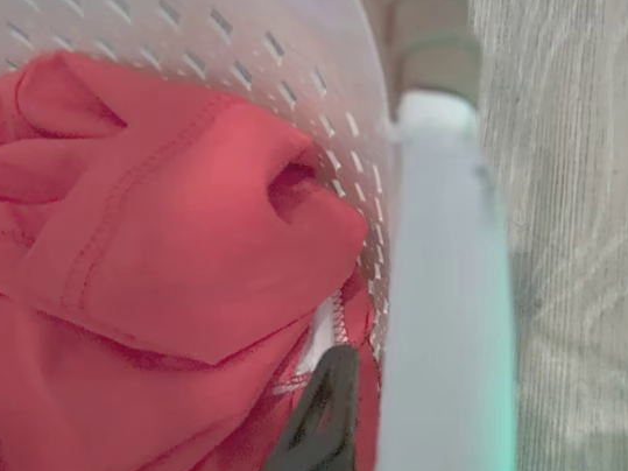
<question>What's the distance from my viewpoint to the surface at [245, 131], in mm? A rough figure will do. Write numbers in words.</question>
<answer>One hundred forty-four millimetres</answer>
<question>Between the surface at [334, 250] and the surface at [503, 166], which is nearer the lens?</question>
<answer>The surface at [334, 250]</answer>
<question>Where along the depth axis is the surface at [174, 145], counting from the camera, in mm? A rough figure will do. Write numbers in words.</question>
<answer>One hundred forty-four millimetres</answer>
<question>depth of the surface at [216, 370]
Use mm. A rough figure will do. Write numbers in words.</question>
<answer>One hundred fifty-three millimetres</answer>
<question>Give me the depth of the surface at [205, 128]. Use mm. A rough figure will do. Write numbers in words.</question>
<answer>One hundred forty-four millimetres</answer>
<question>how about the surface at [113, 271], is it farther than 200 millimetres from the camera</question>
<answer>Nope</answer>
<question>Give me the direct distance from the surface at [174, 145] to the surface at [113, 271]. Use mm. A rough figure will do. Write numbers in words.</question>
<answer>Thirty-three millimetres</answer>
